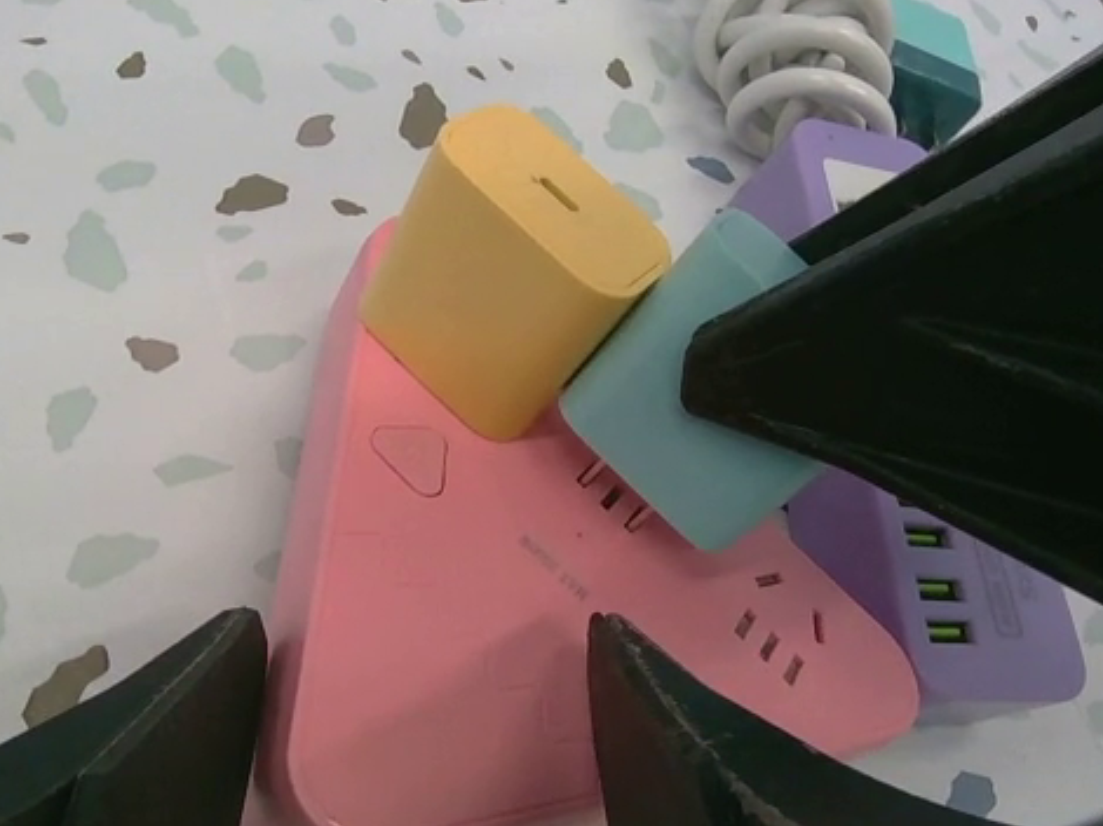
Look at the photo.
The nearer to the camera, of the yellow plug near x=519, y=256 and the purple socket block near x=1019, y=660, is the yellow plug.
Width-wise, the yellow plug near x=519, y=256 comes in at 2 inches.
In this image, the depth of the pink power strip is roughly 6 inches.
